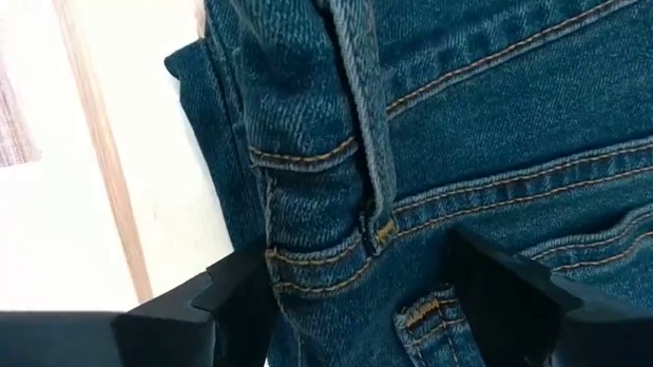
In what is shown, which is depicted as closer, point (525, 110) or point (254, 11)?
point (254, 11)

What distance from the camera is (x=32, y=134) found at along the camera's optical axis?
110mm

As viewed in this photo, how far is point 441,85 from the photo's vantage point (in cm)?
9.2

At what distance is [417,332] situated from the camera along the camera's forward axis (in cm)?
10.3

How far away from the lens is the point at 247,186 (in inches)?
4.03

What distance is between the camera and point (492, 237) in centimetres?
10.2

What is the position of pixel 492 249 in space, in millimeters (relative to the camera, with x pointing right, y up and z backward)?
(41, -16, -84)

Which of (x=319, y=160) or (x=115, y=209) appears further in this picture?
(x=115, y=209)

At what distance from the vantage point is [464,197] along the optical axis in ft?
0.32

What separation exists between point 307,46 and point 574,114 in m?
0.08

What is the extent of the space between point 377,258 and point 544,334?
38 millimetres

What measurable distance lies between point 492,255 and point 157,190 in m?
0.10

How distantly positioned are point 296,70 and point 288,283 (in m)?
0.05

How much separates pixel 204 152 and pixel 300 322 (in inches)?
2.29

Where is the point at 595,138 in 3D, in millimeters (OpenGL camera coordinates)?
(78, 13, -97)

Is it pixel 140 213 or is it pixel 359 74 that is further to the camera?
pixel 140 213

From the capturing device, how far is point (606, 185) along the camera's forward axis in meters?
0.10

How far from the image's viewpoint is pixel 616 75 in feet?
0.31

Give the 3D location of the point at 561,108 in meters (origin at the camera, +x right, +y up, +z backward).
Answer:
(0.067, 0.022, -0.096)

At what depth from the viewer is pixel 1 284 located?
0.11 m

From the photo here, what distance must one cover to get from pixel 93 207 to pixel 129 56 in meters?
0.05
